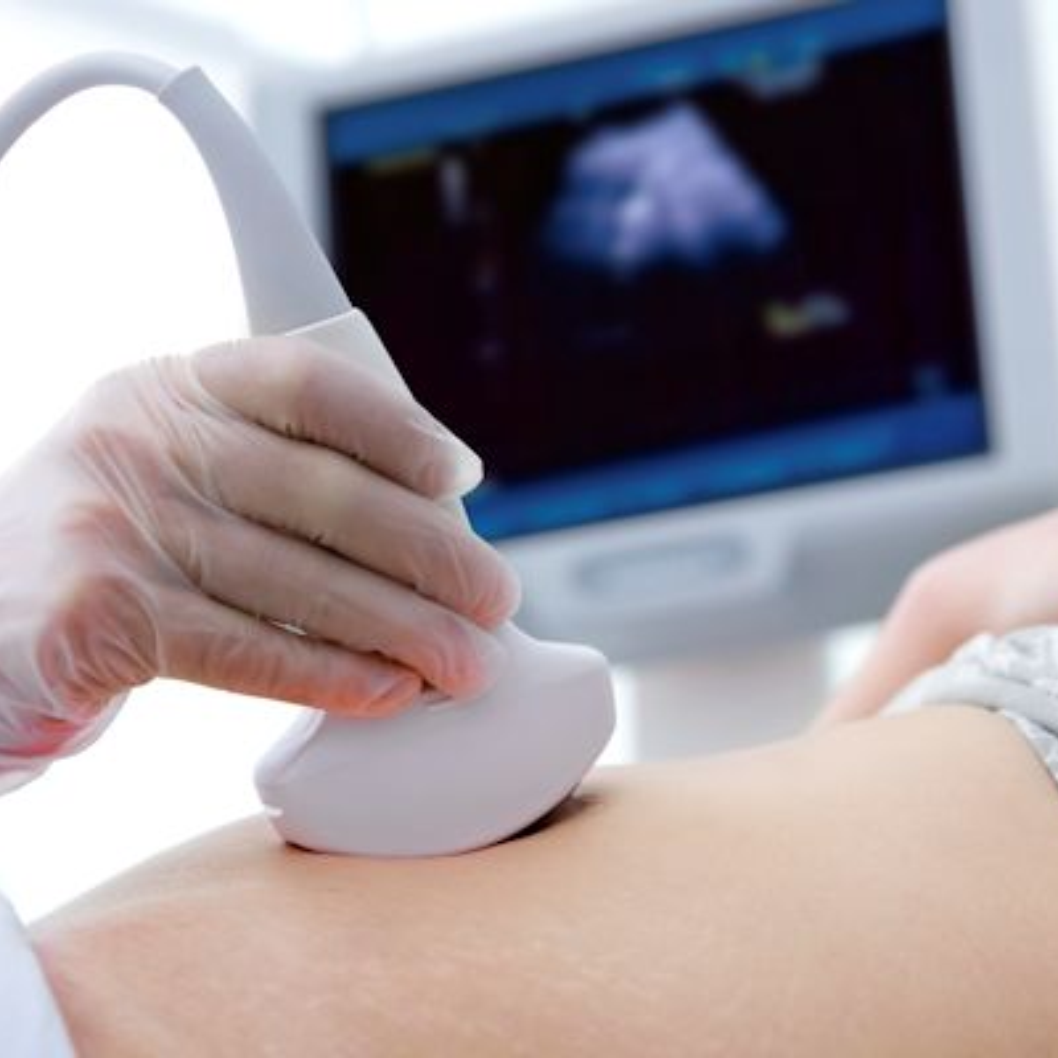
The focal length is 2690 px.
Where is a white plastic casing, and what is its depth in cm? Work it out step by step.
Position in the image: (437, 739)
Endpoints: (368, 321), (427, 855)
Size in pixels = sqrt((427 - 368)**2 + (855 - 321)**2) = 537 px
Real size ~ 10.5 cm
Depth = focal length * real size / size in pixels = 2690 * 10.5 / 537 = 52.6 cm
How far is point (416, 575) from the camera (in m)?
0.53
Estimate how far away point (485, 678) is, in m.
0.53
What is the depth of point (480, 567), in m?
0.53
